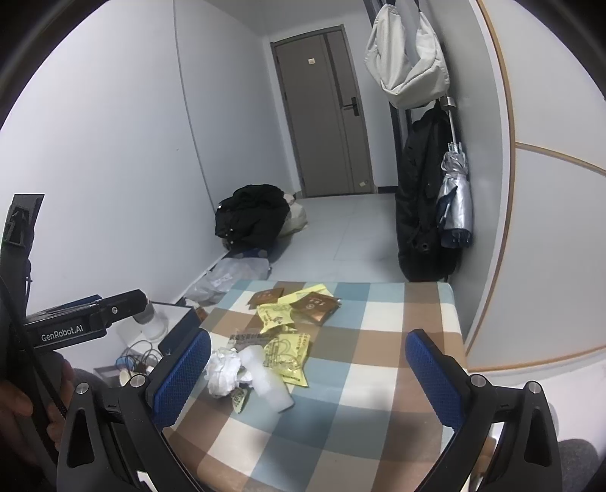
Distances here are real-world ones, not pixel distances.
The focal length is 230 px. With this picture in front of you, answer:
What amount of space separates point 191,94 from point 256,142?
2.734ft

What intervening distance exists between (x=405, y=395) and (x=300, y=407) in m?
0.123

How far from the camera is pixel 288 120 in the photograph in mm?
2190

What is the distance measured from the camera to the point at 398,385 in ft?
0.772

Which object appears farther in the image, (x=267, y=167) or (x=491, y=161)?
(x=267, y=167)

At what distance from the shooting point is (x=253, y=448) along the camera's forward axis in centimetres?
19.5

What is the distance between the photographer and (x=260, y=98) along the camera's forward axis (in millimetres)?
1819

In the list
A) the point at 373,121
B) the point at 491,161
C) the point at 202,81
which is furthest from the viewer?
the point at 373,121

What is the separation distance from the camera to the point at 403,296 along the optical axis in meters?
0.362

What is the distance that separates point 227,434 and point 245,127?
2001 mm

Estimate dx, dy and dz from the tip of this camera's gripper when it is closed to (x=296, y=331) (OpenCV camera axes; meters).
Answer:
(-0.019, 0.066, 0.205)

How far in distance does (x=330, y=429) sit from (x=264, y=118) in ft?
7.777

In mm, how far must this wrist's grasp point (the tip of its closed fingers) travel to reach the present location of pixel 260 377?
153

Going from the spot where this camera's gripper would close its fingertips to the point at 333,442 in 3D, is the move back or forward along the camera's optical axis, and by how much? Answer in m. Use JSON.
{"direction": "forward", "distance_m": 0.063}

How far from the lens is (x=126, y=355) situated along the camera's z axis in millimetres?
717

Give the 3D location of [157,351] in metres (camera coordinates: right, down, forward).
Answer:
(-0.594, 0.348, 0.724)

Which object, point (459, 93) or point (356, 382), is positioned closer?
point (356, 382)

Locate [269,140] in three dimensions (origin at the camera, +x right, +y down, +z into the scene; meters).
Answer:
(-0.381, -1.180, 2.031)

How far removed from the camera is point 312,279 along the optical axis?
1200 mm

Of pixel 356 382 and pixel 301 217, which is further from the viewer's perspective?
pixel 301 217

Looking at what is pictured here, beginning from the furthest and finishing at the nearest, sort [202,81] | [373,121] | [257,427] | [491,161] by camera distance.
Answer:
[373,121], [202,81], [491,161], [257,427]

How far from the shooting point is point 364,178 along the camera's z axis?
2338mm

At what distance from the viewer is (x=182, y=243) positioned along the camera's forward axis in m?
1.146

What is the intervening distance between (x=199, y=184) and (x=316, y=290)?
1196mm

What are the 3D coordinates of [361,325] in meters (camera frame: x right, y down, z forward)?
(0.079, 0.094, 0.333)

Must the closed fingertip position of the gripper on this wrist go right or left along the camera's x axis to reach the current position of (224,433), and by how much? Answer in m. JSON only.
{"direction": "left", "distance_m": 0.103}

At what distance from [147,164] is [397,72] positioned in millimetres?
1128
